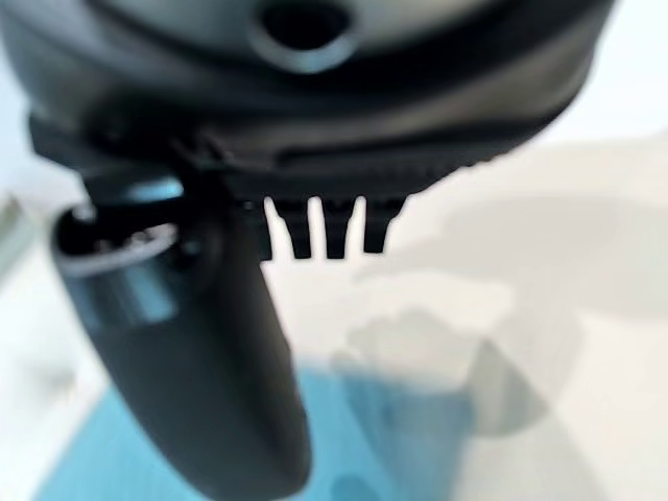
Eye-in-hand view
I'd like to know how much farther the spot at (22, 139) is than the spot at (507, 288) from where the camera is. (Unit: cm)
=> 44.1 cm.
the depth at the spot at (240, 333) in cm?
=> 7.1 cm.
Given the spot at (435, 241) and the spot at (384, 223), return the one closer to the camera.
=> The spot at (384, 223).
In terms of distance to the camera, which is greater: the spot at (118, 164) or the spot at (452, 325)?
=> The spot at (452, 325).
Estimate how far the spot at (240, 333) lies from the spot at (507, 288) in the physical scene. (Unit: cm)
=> 19.0 cm.
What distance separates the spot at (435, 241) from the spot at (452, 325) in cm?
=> 7.1 cm.
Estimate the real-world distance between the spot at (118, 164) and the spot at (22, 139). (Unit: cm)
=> 87.7 cm.
